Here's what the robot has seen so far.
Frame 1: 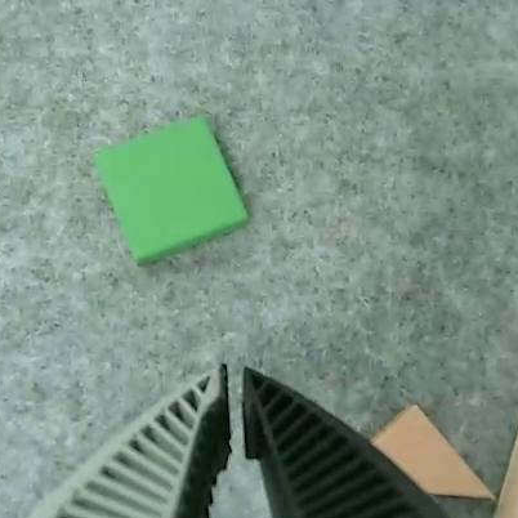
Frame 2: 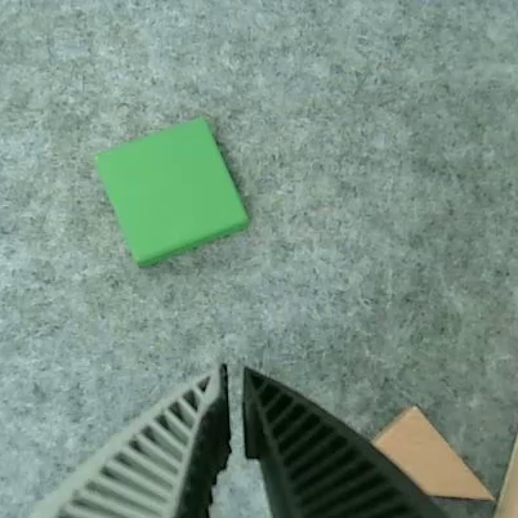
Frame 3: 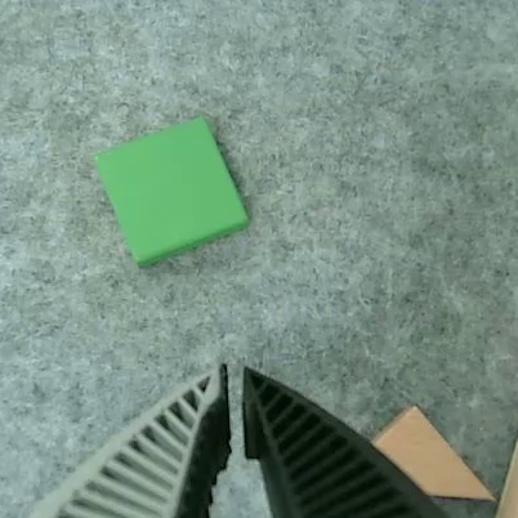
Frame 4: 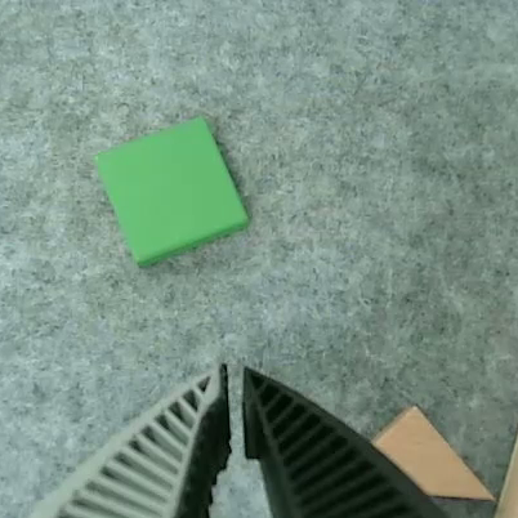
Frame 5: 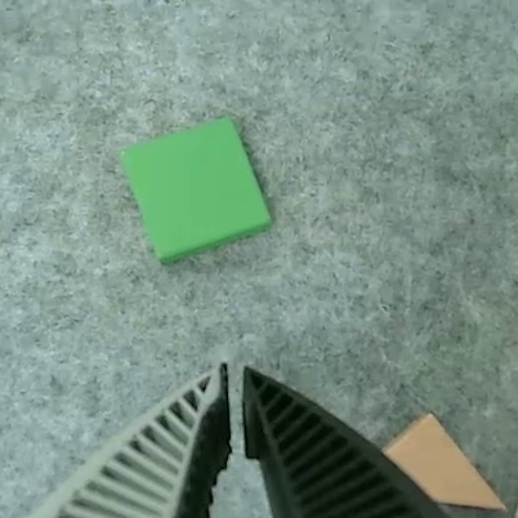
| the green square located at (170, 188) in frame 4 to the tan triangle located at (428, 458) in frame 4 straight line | 0.11 m. |
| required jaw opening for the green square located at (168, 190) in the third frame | 0.04 m. |
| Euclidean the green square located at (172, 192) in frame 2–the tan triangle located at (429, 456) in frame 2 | 0.11 m. |
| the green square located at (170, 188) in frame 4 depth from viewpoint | 0.17 m. |
